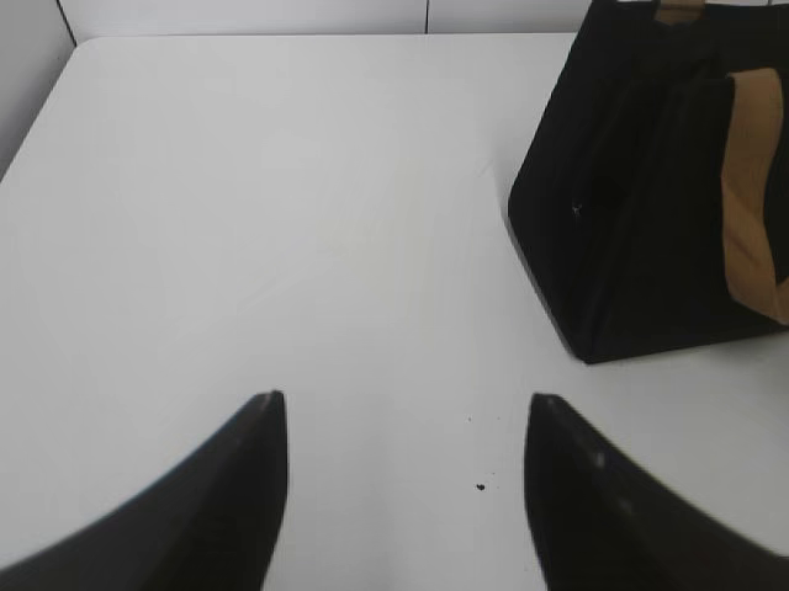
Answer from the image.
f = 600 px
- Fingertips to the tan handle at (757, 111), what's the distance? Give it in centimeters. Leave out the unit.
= 28.9
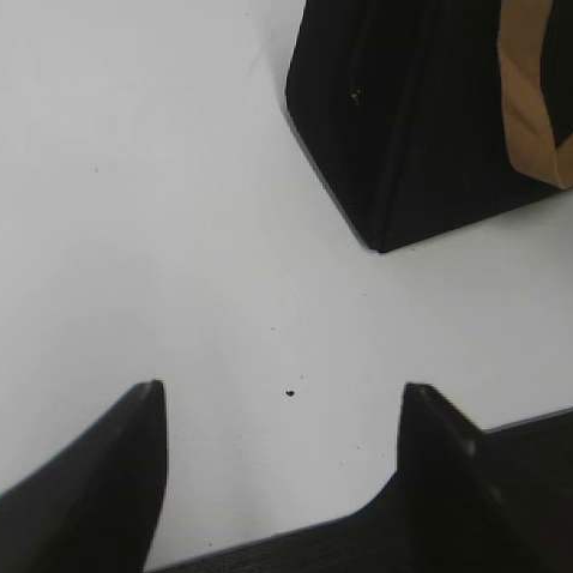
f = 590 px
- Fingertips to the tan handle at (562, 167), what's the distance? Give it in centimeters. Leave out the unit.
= 32.2
